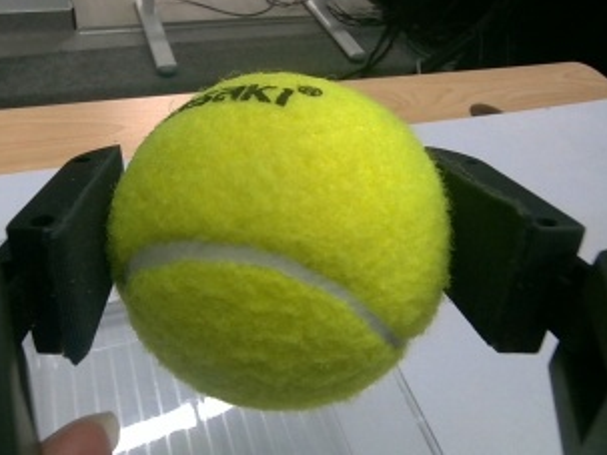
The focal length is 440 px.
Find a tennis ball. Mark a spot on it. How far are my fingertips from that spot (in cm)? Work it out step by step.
Where the fingertips would meet: at (261, 195), depth ≈ 10.8 cm
Tennis ball: at (279, 215), depth ≈ 7.0 cm
Ahead = object depth − fingertip depth = 7.0 − 10.8 = -3.8 cm
Right of the fingertips ≈ 0.1 cm
Down from the fingertips ≈ 0.5 cm
Total distance = √(ahead² + right² + down²) = √((-3.8)² + 0.1² + 0.5²) = 3.8 cm
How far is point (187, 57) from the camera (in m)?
1.599
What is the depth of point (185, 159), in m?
0.078
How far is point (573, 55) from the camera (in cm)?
118.1
